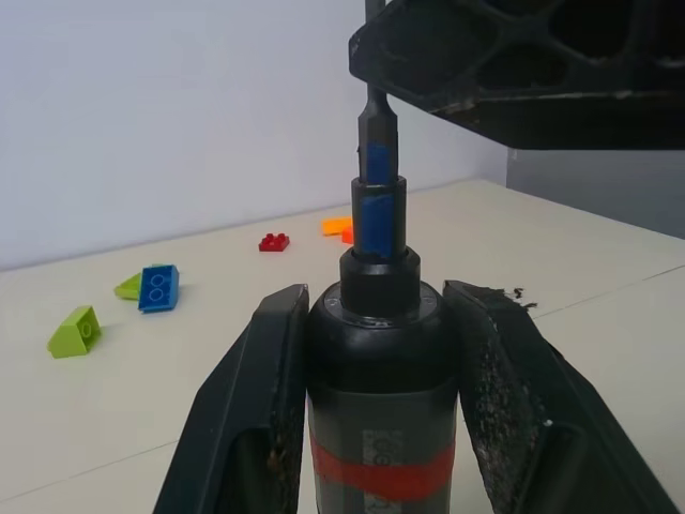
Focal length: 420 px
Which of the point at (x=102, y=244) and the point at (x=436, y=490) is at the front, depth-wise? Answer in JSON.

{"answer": "point at (x=436, y=490)"}

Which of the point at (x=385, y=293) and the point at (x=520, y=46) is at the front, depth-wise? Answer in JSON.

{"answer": "point at (x=520, y=46)"}

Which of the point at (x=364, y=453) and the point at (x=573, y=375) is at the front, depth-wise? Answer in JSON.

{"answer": "point at (x=573, y=375)"}

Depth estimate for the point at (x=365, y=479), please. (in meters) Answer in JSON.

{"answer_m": 0.086}

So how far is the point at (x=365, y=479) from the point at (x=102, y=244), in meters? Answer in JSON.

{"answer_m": 0.592}

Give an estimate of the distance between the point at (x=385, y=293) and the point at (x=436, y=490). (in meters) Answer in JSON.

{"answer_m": 0.046}

